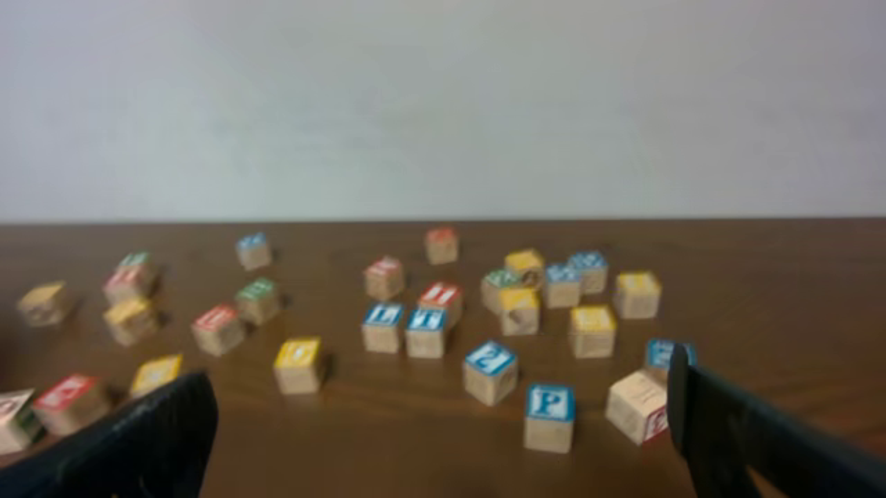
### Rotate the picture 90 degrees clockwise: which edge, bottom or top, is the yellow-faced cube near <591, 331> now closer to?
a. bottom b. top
a

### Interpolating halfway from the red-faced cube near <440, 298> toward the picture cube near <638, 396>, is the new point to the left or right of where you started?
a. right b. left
a

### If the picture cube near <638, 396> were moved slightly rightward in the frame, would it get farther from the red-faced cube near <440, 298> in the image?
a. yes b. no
a

